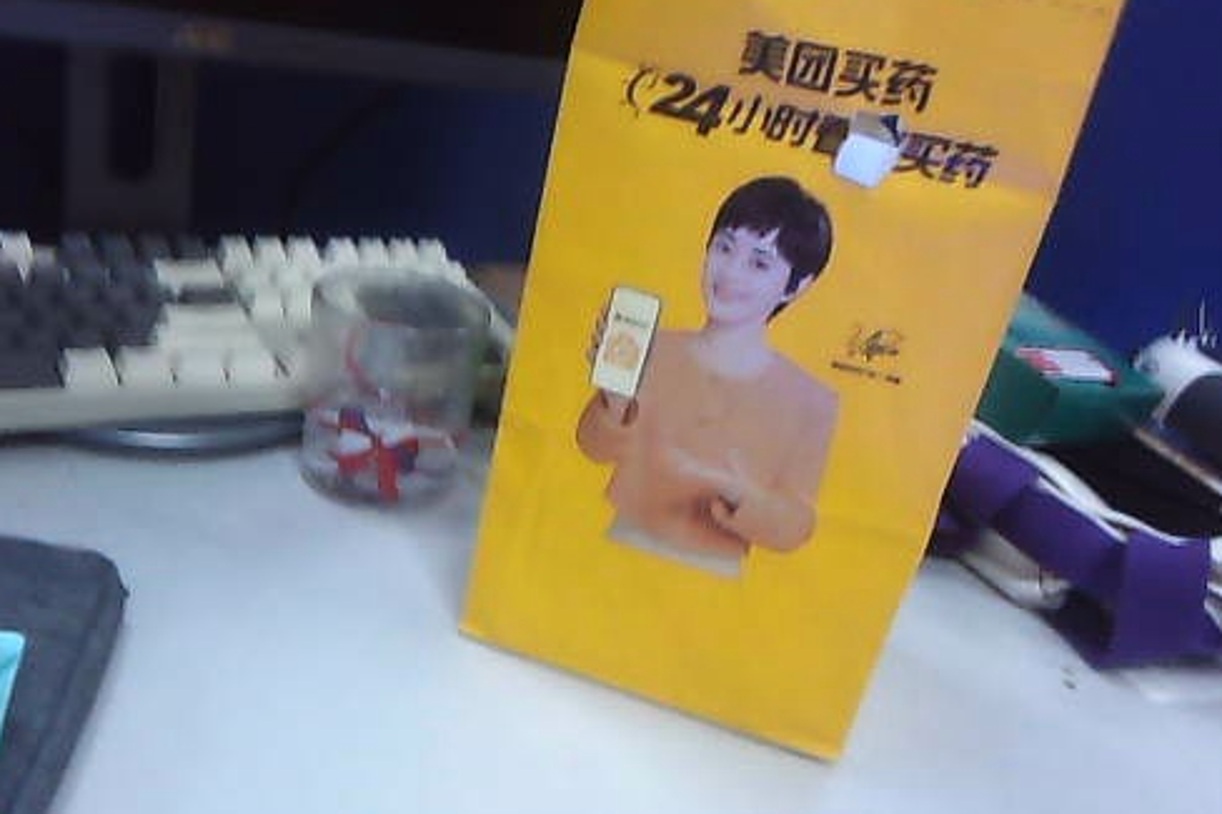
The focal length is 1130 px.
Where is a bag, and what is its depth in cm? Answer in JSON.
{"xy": [775, 339], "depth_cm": 36.2}
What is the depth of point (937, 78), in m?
0.323
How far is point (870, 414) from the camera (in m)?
0.361
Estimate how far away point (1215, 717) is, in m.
0.490
